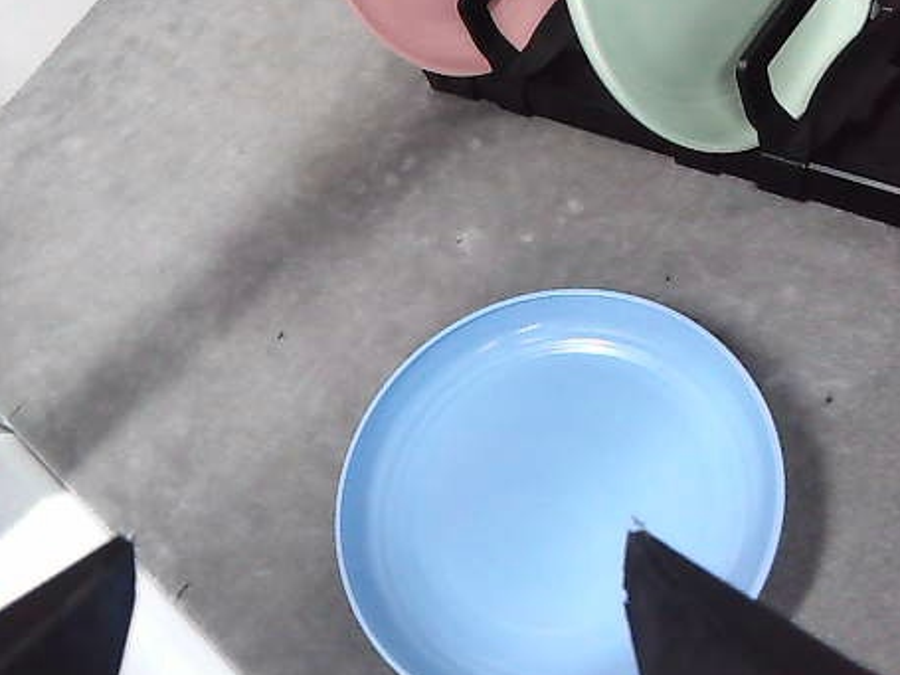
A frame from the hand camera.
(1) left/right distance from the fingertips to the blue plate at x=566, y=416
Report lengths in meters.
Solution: Right: 0.088 m.
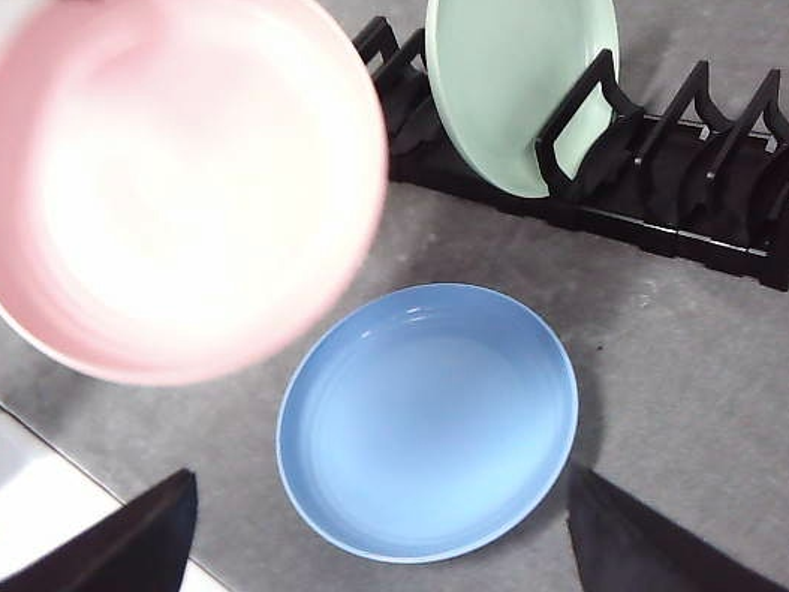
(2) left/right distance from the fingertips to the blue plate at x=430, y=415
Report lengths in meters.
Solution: Right: 0.033 m.
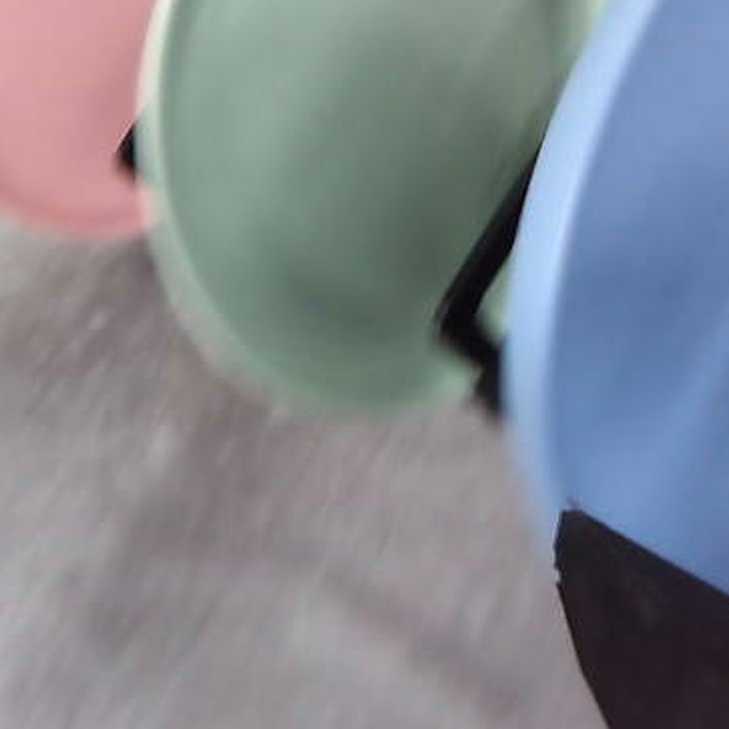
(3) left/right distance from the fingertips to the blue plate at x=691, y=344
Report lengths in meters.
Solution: Right: 0.117 m.
